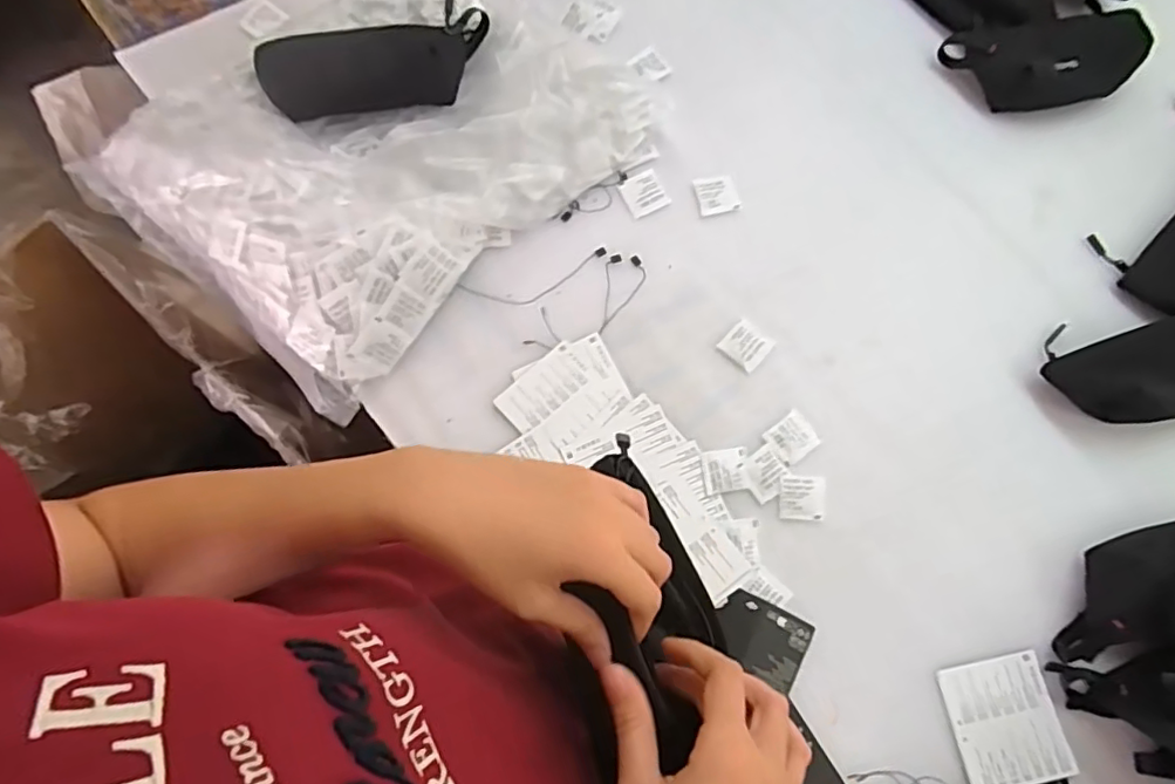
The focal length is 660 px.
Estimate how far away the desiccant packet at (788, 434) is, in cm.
59.7
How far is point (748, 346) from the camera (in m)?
0.616
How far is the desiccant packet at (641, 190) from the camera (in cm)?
65.6
